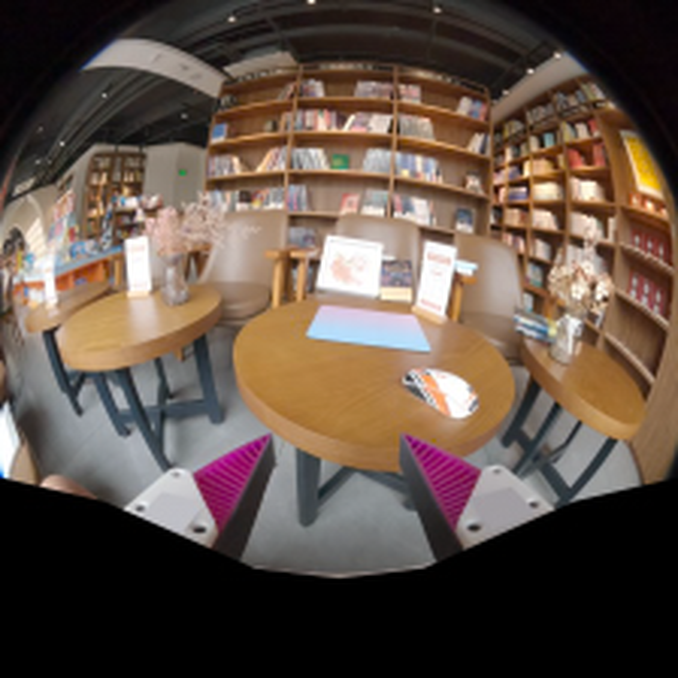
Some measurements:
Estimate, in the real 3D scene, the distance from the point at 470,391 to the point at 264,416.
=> Looks like 12.0 in.
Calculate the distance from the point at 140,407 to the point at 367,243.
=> It comes to 45.9 in.
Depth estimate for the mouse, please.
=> It's about 14.2 in away.
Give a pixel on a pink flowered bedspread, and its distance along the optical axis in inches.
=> The camera can't see the pink flowered bedspread from here.
